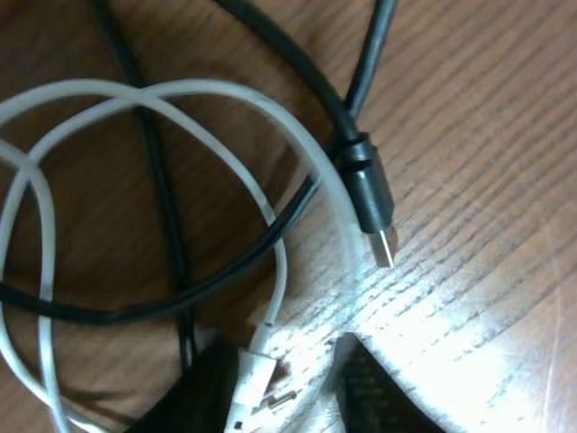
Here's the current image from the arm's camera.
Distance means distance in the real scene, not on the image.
[request] Can you estimate how far pixel (7, 315) is from pixel (317, 173)? Tell me briefly.
[reply] About 99 millimetres, straight-line.
[request] Can you estimate how far pixel (290, 201) is from pixel (501, 92)? Tell me briefly.
[reply] About 70 millimetres, straight-line.
[request] Can you estimate how far pixel (185, 82) is from pixel (507, 21)? Tell me briefly.
[reply] About 93 millimetres, straight-line.
[request] Tell me the distance between the camera and pixel (185, 82). Answer in a sentence.
[reply] It's about 106 millimetres away.
[request] Guess how far pixel (317, 173) is from the lens. Answer in a sentence.
[reply] It's 112 millimetres away.
[request] Let me know the depth of pixel (501, 92). Answer in a sentence.
[reply] The camera is 114 millimetres from pixel (501, 92).
[request] I want to know how far pixel (7, 315) is from the camera. Tell me briefly.
[reply] Looks like 112 millimetres.
